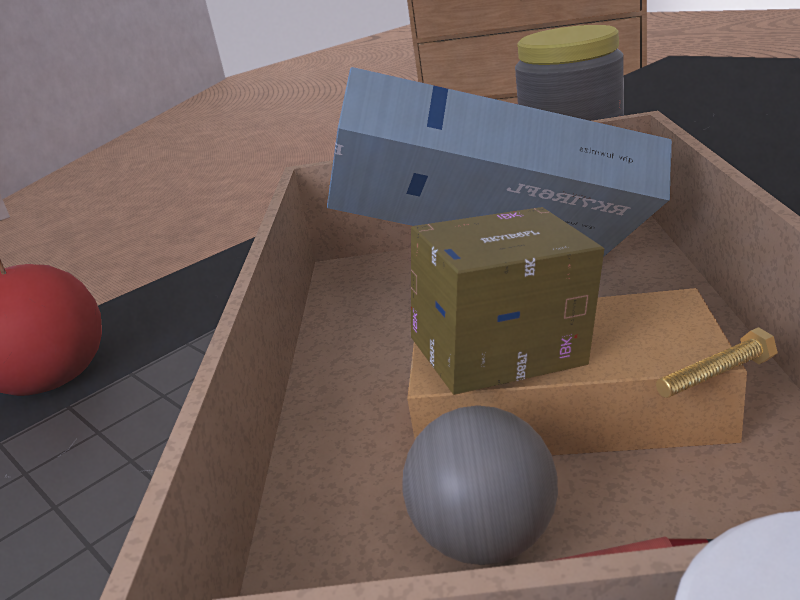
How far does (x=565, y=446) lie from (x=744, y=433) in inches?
3.00

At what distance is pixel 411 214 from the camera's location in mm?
446

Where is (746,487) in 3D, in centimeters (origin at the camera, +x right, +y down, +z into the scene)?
(13.5, 7.3, 28.7)

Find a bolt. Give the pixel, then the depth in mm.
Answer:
[720,363], 285 mm

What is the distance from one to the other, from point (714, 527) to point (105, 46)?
4.193 meters

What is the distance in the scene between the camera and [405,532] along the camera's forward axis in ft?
0.961

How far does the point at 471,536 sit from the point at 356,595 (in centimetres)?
7.5

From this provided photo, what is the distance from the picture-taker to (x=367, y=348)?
1.387 ft

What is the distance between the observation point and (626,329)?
330 mm

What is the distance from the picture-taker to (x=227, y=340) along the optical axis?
1.005ft

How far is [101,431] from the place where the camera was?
1.296 ft

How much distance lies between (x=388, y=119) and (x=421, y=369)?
13.2 centimetres

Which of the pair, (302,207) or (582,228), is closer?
(582,228)

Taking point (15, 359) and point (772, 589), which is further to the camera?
point (15, 359)

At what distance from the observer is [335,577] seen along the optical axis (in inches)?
10.96

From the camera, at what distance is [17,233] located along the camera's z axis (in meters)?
2.709

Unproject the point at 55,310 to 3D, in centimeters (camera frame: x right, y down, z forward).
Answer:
(-19.3, 0.6, 41.1)

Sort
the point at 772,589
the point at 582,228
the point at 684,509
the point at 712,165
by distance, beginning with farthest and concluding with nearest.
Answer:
the point at 582,228, the point at 712,165, the point at 684,509, the point at 772,589
